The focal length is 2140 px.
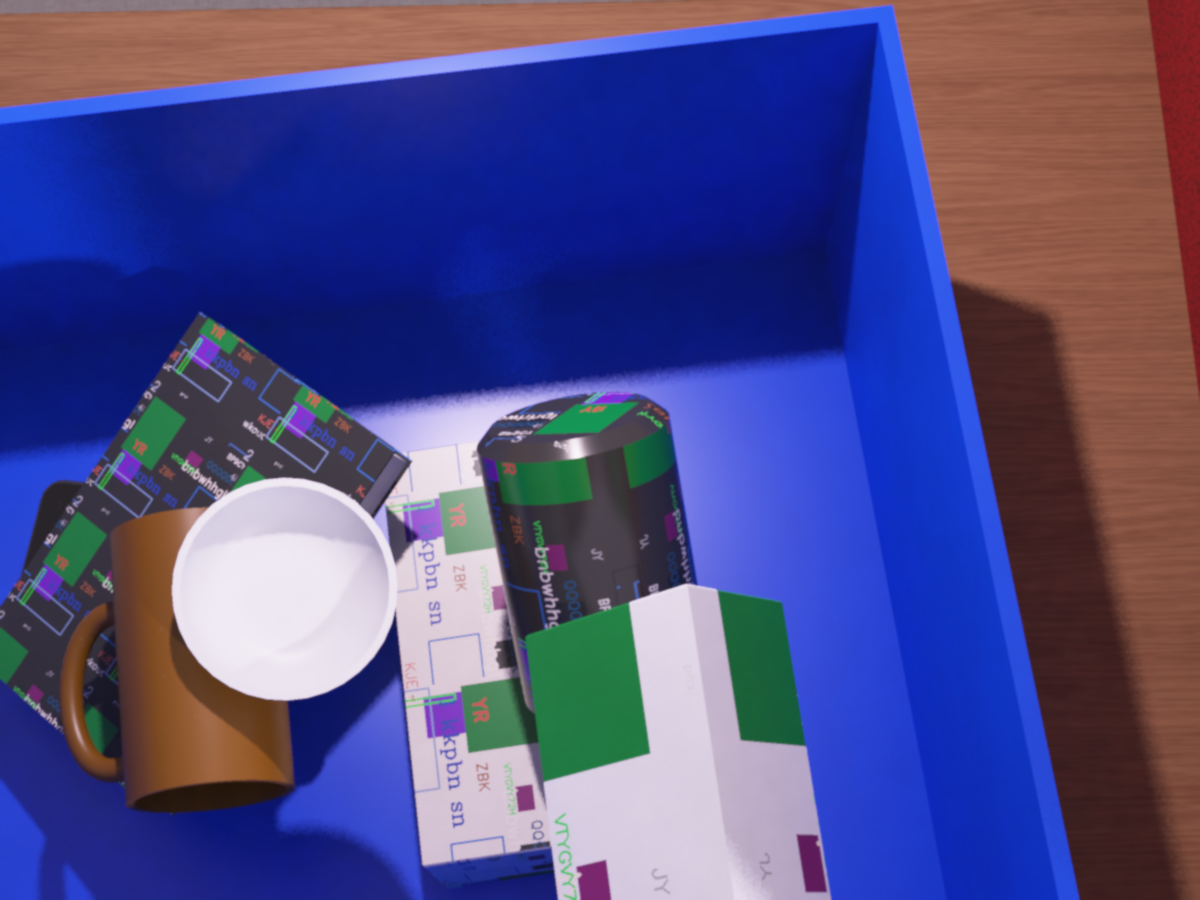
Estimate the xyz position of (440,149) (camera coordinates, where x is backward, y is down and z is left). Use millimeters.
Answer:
(-930, -130, 69)

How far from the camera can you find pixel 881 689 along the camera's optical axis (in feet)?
3.294

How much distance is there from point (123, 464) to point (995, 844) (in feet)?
1.357

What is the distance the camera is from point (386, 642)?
3.318 feet

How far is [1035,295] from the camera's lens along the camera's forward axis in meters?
1.077

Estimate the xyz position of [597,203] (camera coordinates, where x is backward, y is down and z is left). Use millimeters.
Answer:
(-999, -115, 1)

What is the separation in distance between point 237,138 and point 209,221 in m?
0.076

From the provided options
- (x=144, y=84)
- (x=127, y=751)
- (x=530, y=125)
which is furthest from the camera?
(x=144, y=84)

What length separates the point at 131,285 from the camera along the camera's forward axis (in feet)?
3.326

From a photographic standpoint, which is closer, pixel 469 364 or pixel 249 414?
pixel 249 414

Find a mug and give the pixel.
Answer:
[170, 693]

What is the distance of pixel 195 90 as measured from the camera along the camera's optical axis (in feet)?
2.843

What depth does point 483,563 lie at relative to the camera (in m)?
0.951

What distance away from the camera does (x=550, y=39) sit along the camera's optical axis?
112.7cm

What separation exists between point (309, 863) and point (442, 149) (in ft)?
1.076

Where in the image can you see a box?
(463, 680)

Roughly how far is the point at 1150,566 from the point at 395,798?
1.232ft

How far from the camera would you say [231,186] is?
3.070 feet

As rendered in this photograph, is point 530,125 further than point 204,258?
No
